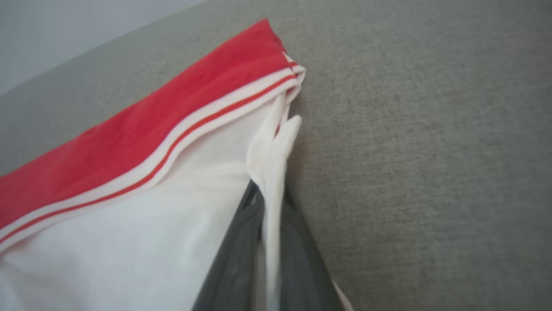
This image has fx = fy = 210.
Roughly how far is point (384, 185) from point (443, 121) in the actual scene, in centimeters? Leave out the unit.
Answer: 3.9
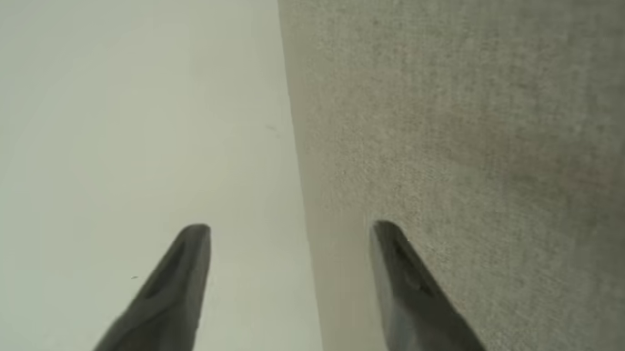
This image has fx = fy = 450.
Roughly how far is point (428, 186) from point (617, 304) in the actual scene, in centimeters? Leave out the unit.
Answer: 7.5
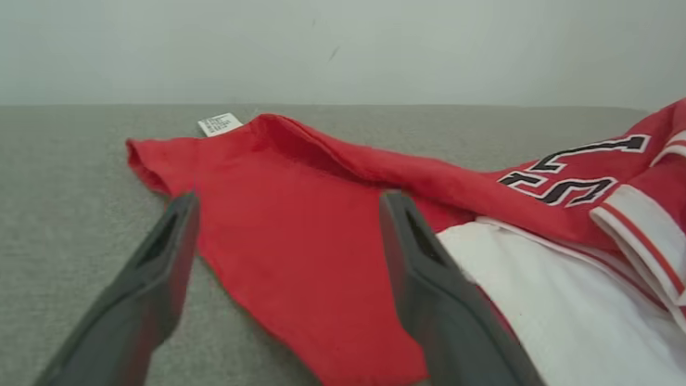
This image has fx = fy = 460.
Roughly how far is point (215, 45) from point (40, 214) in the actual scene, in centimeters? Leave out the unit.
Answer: 32.7
